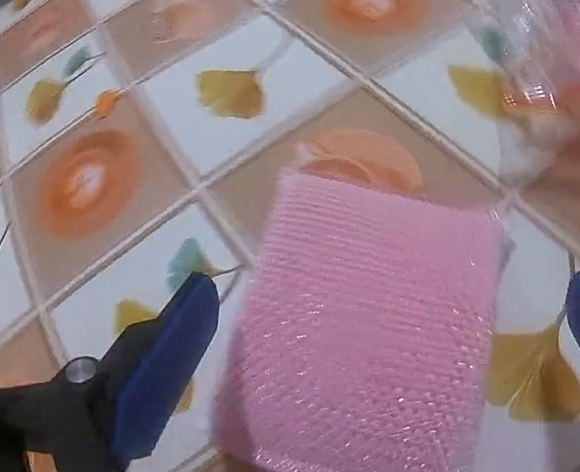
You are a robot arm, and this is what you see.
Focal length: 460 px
* **farther from camera (the surface at (373, 117) vs the surface at (286, 3)):** the surface at (286, 3)
* **the tiled tabletop at (111, 98) distance to camera:** 255 millimeters
* **distance between the tiled tabletop at (111, 98) and the surface at (44, 64):** 95 millimeters
* **less depth (the surface at (241, 235) vs the surface at (44, 64)):** the surface at (241, 235)
* **the surface at (128, 200) depth from viewpoint:** 216 millimeters
* **the surface at (226, 46) vs the surface at (475, 442) depth delta:** 119 millimeters
